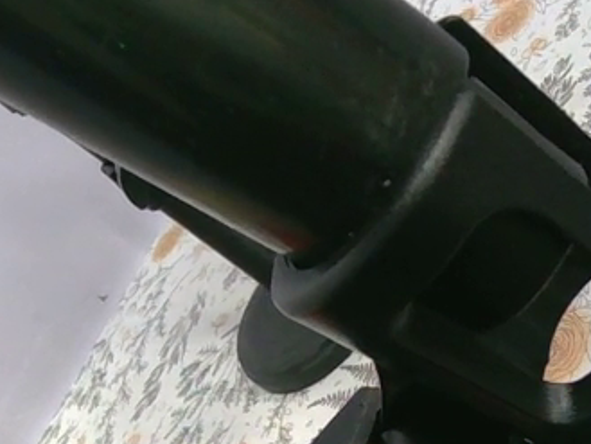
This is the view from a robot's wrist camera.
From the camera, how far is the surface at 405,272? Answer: About 8.1 cm
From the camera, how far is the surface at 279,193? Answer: About 8.2 cm
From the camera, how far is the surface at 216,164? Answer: About 8.1 cm
